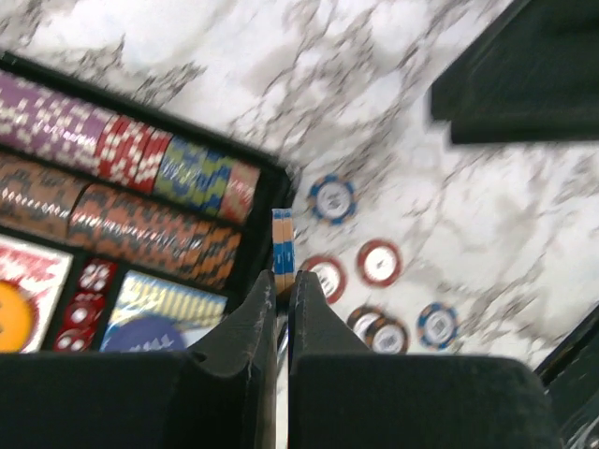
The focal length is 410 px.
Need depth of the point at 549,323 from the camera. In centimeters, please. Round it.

38 cm

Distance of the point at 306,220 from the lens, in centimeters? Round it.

32 cm

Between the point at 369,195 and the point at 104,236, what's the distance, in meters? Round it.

0.20 m

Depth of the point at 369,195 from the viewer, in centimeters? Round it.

33 cm

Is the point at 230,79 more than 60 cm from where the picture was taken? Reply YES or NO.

NO

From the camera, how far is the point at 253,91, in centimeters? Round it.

31 cm

